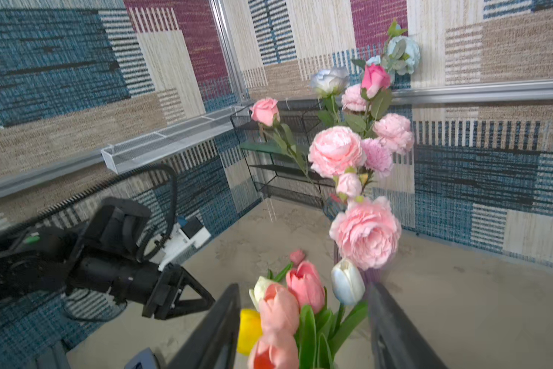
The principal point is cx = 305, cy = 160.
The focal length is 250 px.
how far away is the bloom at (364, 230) from the gripper's fingertips in x, y and z? use centimeters and camera axes x right, y down, z forward, measuring from the fingertips.
(6.0, 1.8, 16.1)

